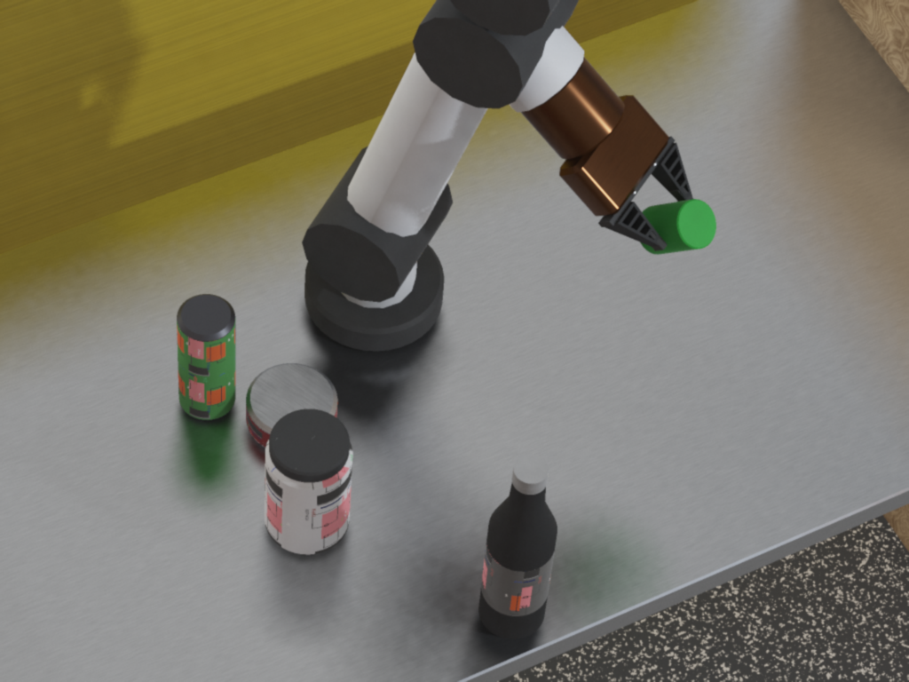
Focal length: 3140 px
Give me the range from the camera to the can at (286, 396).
Estimated at 2.91 meters.

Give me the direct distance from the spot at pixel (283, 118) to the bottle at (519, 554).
Somewhere around 0.81 meters.

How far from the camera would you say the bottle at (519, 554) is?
Depth: 2.70 meters.

